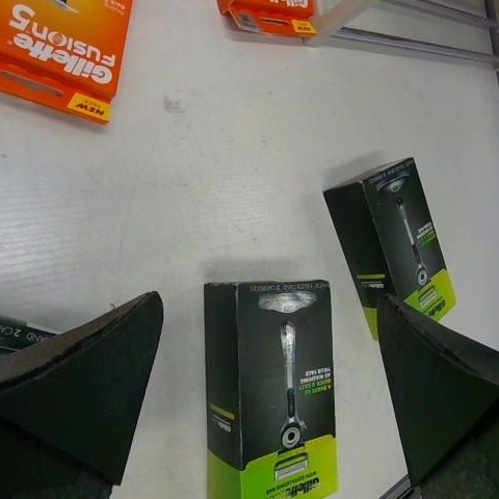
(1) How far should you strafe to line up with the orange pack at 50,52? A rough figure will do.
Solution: Left 15 centimetres.
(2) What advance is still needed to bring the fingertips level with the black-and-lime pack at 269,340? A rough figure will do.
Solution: 7 centimetres.
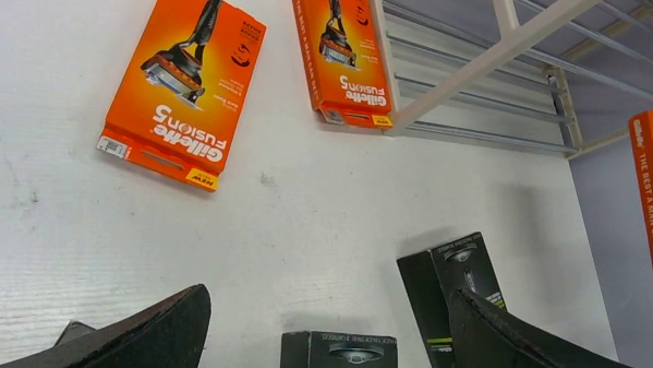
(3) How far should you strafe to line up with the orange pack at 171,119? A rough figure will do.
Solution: Left 15 centimetres.
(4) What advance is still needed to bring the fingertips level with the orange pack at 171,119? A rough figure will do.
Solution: 23 centimetres.
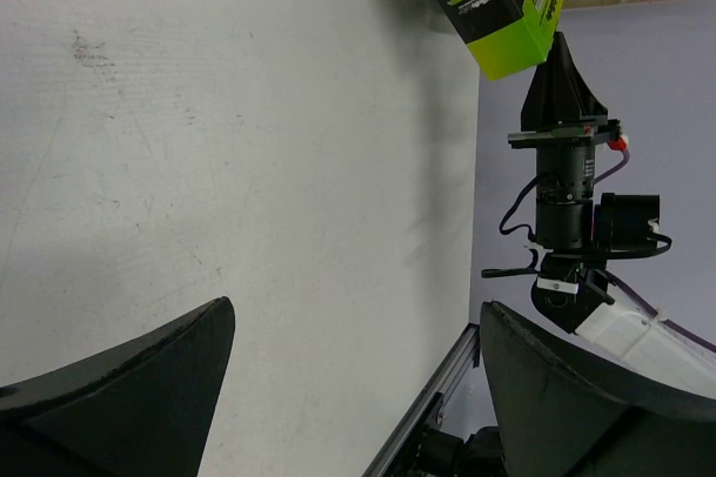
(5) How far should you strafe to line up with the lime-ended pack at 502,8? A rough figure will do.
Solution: Right 10 centimetres.
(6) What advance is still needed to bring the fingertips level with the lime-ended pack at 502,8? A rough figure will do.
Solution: 30 centimetres.
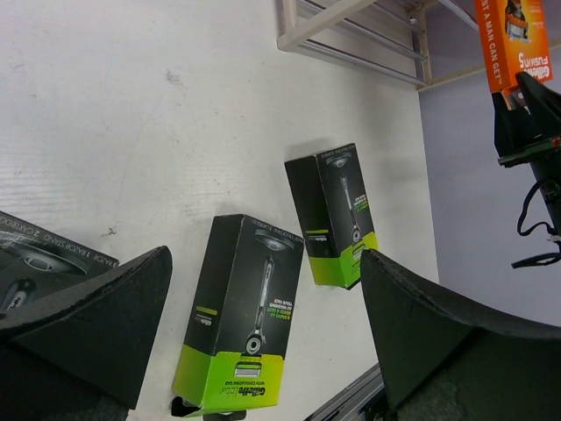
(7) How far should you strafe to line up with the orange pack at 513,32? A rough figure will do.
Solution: Right 27 centimetres.
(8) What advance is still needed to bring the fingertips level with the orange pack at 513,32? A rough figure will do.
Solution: 33 centimetres.
